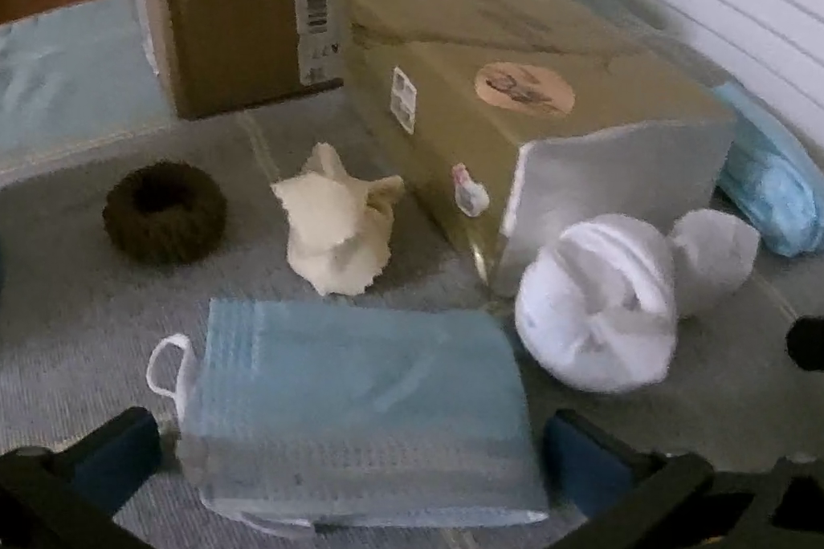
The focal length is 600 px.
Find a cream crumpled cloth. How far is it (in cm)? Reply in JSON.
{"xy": [339, 232], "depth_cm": 16.0}
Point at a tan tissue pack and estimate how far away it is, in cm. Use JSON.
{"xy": [520, 87], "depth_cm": 16.2}
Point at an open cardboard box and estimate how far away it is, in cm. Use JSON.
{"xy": [246, 55], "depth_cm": 24.7}
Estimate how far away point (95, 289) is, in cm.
18.9
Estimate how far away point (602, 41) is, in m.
0.191
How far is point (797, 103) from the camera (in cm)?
29.1
